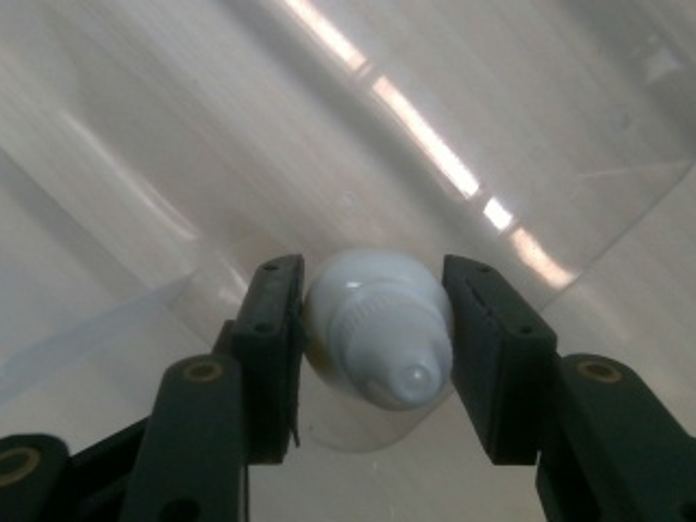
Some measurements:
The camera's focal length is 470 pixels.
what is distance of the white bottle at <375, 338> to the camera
7.7 centimeters
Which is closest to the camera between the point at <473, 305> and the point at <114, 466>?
The point at <114, 466>
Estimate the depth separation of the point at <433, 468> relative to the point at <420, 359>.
9.9 centimeters
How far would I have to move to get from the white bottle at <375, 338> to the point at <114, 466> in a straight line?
4.2 centimeters
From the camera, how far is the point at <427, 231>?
15.9 centimeters
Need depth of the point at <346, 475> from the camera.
17.3 centimeters
